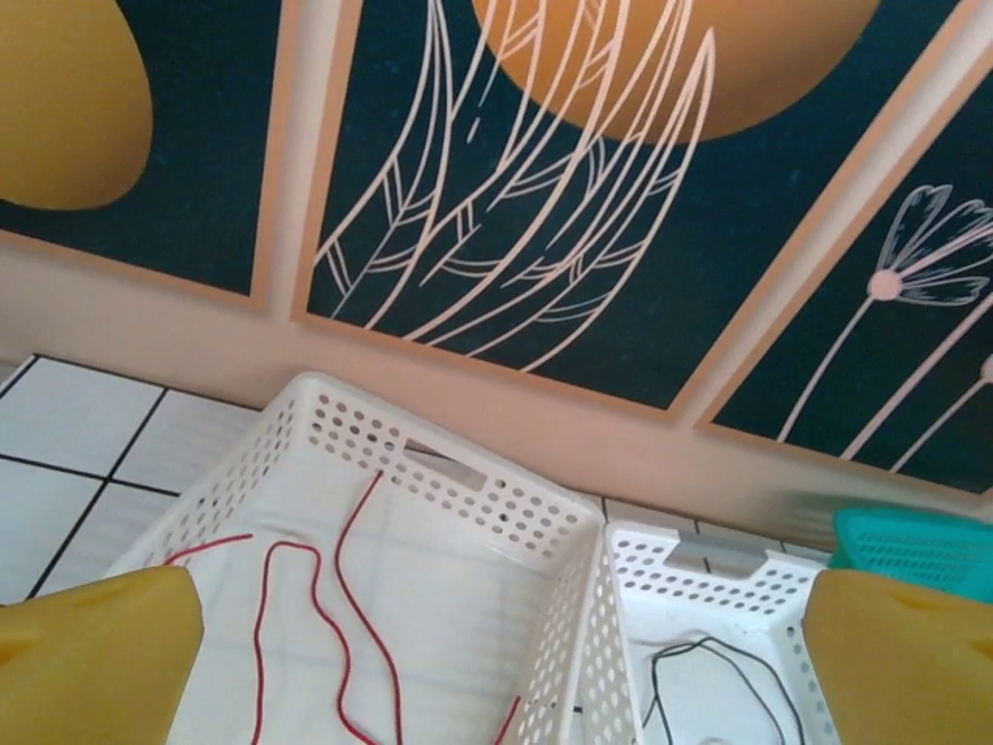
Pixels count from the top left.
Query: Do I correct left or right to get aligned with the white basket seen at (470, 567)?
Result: Left
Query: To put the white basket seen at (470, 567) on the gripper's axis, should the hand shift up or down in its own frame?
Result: Down
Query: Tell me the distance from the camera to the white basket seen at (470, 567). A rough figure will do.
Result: 19 in
